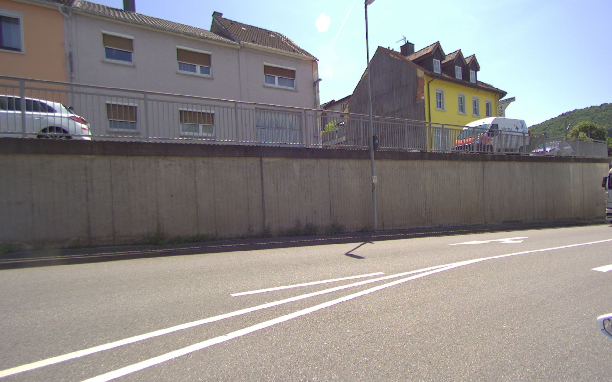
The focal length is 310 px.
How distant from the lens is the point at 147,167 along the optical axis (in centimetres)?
814

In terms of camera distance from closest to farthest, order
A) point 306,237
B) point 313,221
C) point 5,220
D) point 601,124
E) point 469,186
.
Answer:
point 5,220 < point 306,237 < point 313,221 < point 469,186 < point 601,124

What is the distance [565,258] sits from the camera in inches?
301

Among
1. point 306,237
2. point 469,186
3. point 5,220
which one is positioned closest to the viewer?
point 5,220

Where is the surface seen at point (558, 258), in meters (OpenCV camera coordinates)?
(6.11, 1.54, 7.66)

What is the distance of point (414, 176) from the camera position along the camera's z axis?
43.8 feet

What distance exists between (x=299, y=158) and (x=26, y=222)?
7.11 m

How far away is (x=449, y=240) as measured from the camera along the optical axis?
10.3 meters

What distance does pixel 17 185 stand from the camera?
6.83m

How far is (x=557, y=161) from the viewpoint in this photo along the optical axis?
20391 mm

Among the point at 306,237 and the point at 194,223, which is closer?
the point at 194,223

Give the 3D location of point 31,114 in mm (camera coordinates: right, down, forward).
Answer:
(-6921, -1895, 7835)

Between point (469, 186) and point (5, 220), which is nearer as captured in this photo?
point (5, 220)

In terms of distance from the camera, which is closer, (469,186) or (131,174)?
(131,174)

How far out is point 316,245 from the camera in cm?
886

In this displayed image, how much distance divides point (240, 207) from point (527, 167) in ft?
57.3

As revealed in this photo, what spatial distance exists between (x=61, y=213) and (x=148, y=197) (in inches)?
72.0

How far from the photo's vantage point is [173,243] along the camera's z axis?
7.98 metres

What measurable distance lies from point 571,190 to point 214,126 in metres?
23.7

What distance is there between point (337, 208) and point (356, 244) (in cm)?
225

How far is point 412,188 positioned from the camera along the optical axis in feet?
43.7

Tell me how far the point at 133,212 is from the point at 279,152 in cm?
442

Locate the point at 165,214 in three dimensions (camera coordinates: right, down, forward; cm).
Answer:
(-381, 54, 836)
